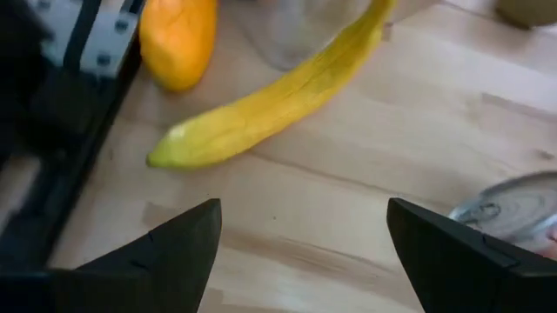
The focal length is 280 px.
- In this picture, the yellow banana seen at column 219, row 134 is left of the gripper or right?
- Left.
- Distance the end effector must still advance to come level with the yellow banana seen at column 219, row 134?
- 8.6 centimetres.
